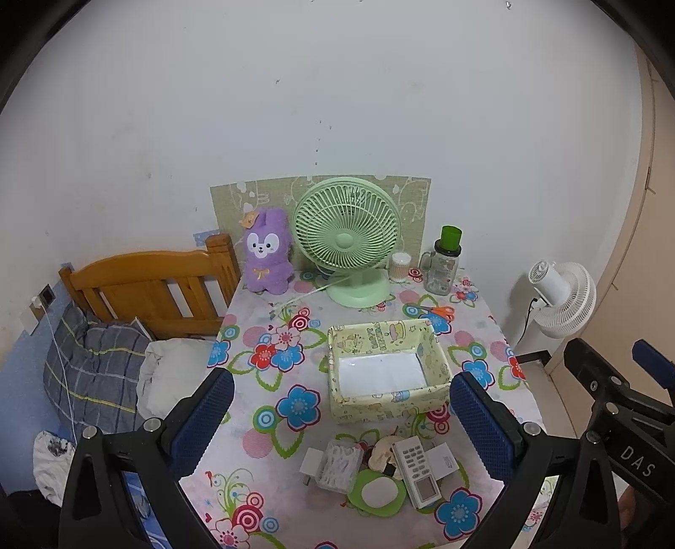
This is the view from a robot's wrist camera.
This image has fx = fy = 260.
> Between the white card box located at x=441, y=460 and the swab jar located at x=400, y=267, how much farther out is the latter? Don't use digits.
fourteen inches
> Between the green lid located at x=451, y=238 and the green desk fan located at x=348, y=241, which is at greater depth?
the green lid
> Calculate the distance from the swab jar located at x=400, y=267 to the green desk fan located at x=348, y=241. Don't use digits.
ten inches
> How far does the white remote located at x=418, y=473 sit from the small white plug located at x=311, y=463? Don't use digits.
seven inches
> Distance, the white card box located at x=441, y=460 to the pale yellow fabric box located at x=386, y=370? Don't use digits.
eight inches
> Tell me if the pale yellow fabric box located at x=386, y=370 is nearer to the camera than 35 inches. Yes or no?
yes
> The flowered table located at x=279, y=372 or the purple plush rabbit located at x=268, y=254: which one is nearer the camera?
the flowered table
> The spot at pixel x=411, y=415 and the white remote located at x=418, y=473: which is further from the camera?
the spot at pixel x=411, y=415
